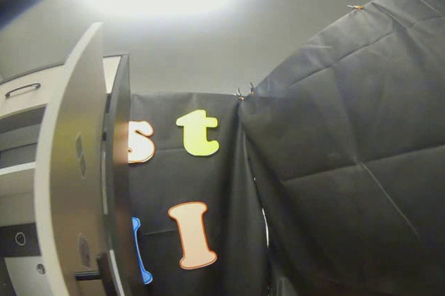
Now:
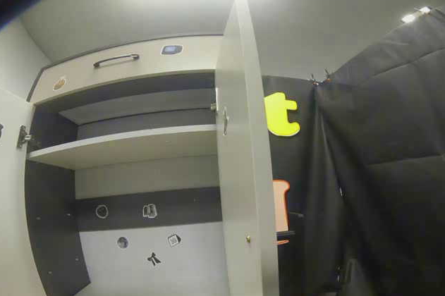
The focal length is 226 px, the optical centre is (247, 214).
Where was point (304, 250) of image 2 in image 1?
[229, 273]
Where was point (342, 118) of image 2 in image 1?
[260, 133]
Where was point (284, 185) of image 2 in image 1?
[201, 207]
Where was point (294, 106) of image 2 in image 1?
[214, 123]
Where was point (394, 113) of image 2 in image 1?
[309, 124]
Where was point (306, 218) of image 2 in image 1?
[228, 239]
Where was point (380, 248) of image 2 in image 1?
[304, 265]
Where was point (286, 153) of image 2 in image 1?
[204, 173]
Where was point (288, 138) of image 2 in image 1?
[206, 157]
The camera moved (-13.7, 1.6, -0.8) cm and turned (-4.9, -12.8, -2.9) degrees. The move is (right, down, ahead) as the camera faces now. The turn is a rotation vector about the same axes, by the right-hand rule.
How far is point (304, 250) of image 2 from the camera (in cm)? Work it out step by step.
Same point in image 1: (229, 273)
Lens distortion: too large to triangulate
Depth by eye ≈ 100.9 cm
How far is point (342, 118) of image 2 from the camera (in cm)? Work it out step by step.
Same point in image 1: (260, 133)
Lens distortion: too large to triangulate
Depth by eye ≈ 85.0 cm
